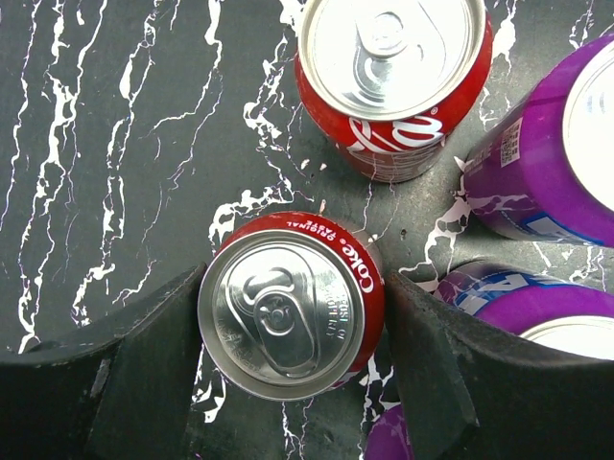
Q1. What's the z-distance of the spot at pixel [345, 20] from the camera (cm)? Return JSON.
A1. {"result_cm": 11.4}

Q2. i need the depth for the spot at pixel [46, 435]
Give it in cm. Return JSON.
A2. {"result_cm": 5.9}

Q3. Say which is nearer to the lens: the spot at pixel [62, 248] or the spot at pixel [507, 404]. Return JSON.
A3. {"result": "spot at pixel [507, 404]"}

